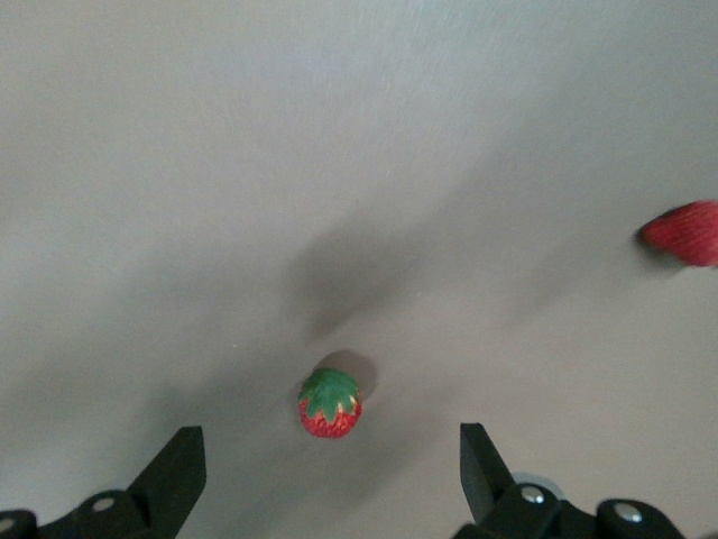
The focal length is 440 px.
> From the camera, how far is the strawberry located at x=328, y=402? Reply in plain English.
Roughly 8.1 inches.
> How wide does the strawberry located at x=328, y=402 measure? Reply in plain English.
It measures about 1.2 inches.
